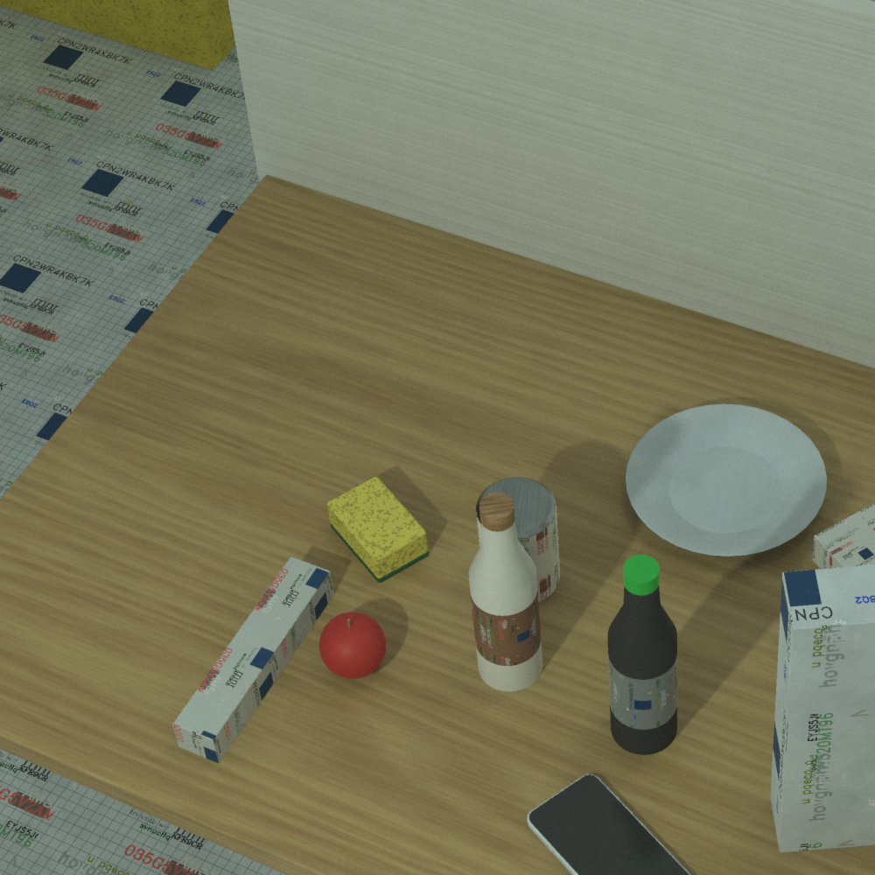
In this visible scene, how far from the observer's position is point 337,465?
2.429m

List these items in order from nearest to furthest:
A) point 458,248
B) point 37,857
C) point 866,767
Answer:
point 866,767
point 458,248
point 37,857

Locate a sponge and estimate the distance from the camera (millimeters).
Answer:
(378, 529), 2322 millimeters

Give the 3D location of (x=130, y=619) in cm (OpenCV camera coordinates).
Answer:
(-29.3, 17.3, 232.0)

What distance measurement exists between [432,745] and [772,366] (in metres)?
0.565

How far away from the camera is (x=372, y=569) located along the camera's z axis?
2.321 m

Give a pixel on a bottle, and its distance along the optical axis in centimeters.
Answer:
(642,663), 207.2 centimeters

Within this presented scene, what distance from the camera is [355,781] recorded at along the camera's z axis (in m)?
2.178

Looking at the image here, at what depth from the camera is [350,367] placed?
8.259ft

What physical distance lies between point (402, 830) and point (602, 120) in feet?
2.413

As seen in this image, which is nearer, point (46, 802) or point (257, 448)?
point (257, 448)

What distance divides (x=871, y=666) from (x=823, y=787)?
0.554 ft

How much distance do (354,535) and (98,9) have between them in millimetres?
1934

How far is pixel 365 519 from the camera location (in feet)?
7.649

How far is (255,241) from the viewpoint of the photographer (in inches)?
104.45

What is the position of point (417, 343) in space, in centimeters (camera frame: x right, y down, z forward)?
(-2.1, -9.8, 253.3)

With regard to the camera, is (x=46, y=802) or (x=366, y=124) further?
(x=46, y=802)

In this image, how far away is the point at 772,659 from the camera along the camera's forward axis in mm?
2234

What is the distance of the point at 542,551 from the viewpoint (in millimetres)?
2240
